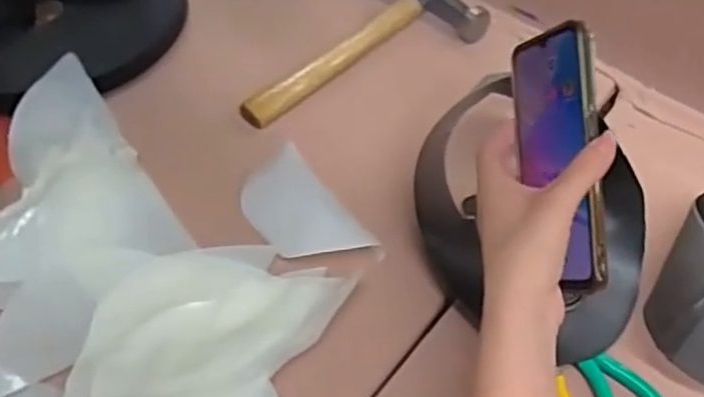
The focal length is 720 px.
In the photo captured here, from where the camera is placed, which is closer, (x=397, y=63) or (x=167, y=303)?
(x=167, y=303)

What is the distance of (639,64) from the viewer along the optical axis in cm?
64.5

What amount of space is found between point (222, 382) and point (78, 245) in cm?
14.7

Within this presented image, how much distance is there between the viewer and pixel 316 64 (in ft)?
2.123

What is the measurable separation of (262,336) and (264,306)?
0.027m

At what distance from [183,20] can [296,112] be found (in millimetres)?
137

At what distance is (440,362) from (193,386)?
15.4 centimetres

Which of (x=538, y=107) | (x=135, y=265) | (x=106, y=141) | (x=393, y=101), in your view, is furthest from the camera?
(x=393, y=101)

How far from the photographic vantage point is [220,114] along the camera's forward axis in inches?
23.63

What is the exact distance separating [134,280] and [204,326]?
0.061 m

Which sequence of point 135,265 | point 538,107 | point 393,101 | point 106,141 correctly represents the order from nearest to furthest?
point 538,107 < point 135,265 < point 106,141 < point 393,101

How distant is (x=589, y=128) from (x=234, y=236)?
0.880 ft

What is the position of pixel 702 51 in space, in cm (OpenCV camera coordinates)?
(31.4, -13.3, 60.7)

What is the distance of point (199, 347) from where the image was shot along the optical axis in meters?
0.475

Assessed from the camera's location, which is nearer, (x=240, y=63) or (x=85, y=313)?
(x=85, y=313)

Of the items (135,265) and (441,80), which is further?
(441,80)

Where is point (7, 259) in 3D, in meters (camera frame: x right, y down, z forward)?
(-0.218, 0.040, 0.508)

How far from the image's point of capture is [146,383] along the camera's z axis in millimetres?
453

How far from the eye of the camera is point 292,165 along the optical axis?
1.834 ft

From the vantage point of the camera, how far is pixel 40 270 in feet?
1.644

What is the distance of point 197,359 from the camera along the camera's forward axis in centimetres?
46.6

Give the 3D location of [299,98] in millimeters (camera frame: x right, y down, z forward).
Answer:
(-42, -84, 623)

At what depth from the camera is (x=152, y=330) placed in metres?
0.487
